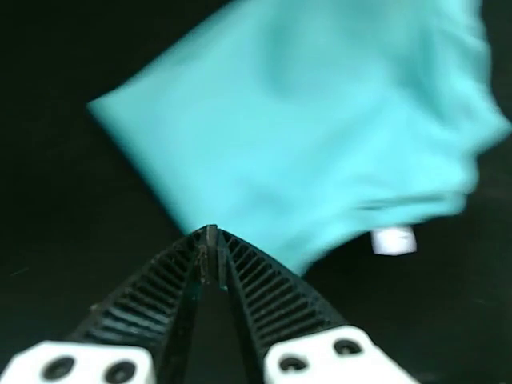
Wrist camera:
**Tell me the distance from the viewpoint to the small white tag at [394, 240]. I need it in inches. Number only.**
7.9

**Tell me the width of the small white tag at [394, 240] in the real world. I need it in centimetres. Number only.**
1.6

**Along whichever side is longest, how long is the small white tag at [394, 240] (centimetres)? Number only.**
2.4

